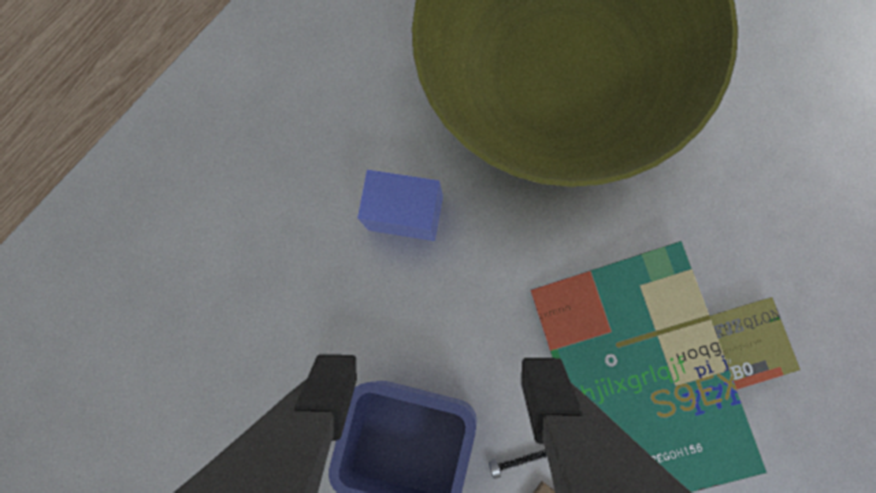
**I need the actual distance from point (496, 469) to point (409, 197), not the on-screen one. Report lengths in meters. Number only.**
0.17

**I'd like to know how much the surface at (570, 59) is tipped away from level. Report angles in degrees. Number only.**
0

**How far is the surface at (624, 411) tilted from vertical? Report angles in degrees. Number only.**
79

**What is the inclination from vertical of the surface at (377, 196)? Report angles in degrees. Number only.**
90

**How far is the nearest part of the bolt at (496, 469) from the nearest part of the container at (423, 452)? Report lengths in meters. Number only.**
0.01

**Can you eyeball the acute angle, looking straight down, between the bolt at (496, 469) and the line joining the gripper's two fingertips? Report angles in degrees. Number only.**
17

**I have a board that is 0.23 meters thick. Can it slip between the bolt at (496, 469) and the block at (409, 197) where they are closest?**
no

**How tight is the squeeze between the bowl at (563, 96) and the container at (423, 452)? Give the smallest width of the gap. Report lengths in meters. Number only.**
0.13

